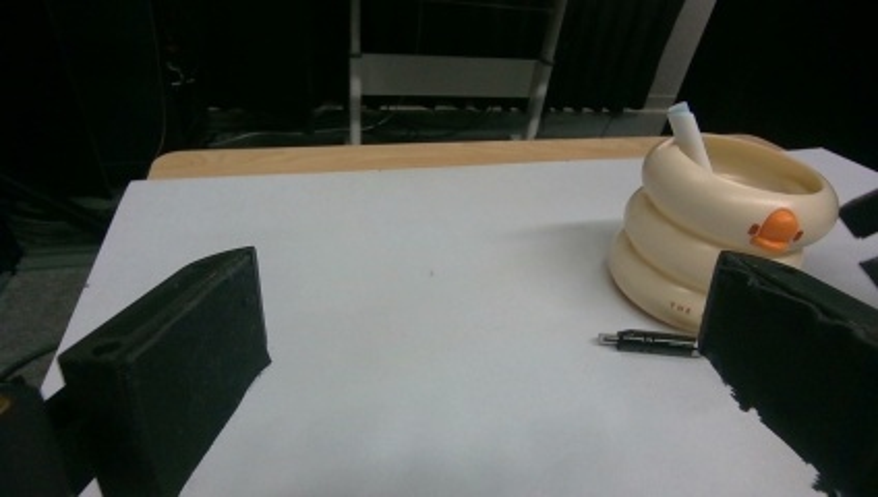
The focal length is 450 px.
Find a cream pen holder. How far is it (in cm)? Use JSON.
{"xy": [754, 208], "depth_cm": 22.6}
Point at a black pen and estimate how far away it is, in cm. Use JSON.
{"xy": [632, 340], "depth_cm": 26.0}
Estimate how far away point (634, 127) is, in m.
2.375
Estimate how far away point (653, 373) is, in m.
0.251
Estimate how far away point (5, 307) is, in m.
1.008
